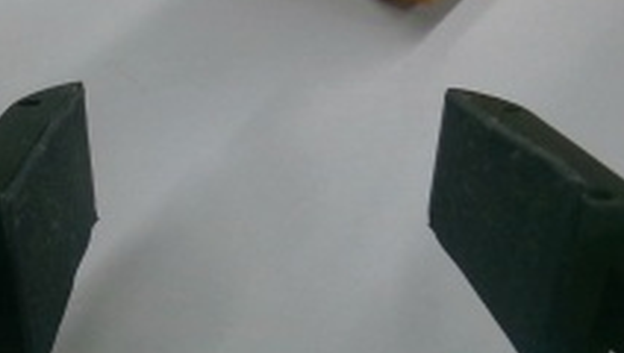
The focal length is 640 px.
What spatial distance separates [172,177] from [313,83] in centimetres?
4.6

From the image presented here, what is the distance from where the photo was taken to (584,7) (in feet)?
0.674

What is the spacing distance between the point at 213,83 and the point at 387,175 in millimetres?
47

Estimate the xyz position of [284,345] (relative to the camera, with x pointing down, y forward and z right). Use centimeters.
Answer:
(3.4, 12.9, -0.6)

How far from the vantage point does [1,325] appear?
6.7 cm

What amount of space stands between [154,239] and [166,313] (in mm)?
16

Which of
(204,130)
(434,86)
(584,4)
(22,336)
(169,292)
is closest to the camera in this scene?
(22,336)

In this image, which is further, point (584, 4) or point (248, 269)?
point (584, 4)

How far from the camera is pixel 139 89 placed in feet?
0.489

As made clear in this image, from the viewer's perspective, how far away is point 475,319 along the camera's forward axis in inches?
5.65

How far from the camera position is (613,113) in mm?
186

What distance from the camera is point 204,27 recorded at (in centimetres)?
16.4

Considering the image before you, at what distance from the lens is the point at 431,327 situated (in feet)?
0.459

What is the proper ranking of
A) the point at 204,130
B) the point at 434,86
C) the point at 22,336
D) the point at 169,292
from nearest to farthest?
the point at 22,336 < the point at 169,292 < the point at 204,130 < the point at 434,86

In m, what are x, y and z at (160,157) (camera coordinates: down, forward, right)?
(-0.004, 0.142, -0.035)

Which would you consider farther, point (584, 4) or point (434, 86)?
point (584, 4)

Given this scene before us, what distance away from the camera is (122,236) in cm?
13.0

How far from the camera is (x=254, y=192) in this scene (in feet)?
0.472

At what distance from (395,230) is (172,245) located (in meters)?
0.051

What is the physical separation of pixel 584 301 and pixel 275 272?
0.231ft

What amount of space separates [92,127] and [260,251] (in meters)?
0.047

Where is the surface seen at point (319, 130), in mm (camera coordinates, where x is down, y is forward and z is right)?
(-11, 157, 1)

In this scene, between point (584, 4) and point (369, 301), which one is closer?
point (369, 301)
